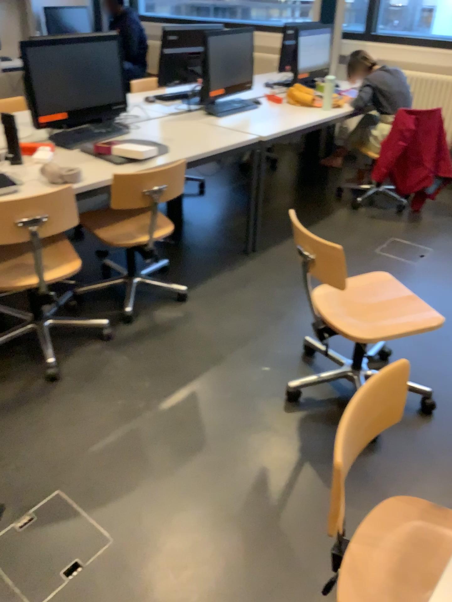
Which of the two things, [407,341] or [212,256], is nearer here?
[407,341]

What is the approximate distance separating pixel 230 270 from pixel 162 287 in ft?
1.47

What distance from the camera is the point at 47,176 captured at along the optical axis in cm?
210

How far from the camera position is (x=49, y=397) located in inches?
80.3

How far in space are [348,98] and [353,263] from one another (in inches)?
49.5

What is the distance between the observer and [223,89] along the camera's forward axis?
3.46 meters

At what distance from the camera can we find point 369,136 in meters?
3.78

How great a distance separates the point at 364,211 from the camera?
3918 millimetres

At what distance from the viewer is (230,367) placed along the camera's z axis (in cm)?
225

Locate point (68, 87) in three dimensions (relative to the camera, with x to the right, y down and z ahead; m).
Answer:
(-0.78, -1.03, 2.52)

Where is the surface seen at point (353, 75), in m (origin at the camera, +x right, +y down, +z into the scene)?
(0.94, -1.60, 3.70)

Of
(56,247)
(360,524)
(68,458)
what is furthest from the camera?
(56,247)

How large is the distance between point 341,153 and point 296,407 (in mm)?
2949

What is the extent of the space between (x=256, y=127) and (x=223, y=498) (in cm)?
221

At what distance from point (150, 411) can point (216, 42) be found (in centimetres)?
244

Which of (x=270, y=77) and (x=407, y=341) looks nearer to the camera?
(x=407, y=341)

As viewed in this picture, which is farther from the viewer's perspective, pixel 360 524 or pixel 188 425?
pixel 188 425

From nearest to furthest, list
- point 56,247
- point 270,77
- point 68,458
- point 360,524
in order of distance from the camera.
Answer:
point 360,524
point 68,458
point 56,247
point 270,77

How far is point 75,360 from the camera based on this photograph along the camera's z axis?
226 cm

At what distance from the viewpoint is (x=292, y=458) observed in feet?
5.94

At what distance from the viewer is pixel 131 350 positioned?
7.63 ft

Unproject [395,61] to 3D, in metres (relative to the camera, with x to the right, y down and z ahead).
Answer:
(1.51, -2.07, 4.49)

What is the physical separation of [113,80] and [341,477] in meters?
2.42
